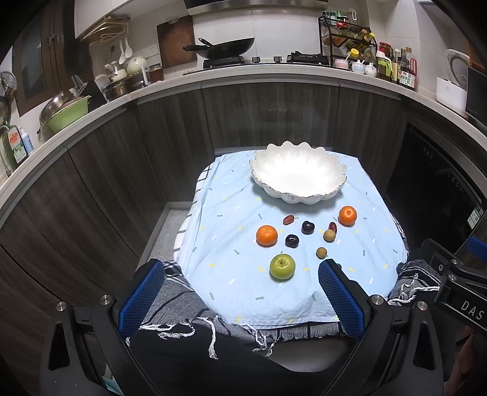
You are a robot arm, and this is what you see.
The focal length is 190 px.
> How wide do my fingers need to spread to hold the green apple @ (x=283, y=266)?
4.8 cm
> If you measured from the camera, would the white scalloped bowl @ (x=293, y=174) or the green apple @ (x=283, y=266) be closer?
the green apple
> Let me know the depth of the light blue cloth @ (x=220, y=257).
39.0 cm
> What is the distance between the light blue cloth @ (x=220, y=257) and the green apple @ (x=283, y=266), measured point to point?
13.8 cm
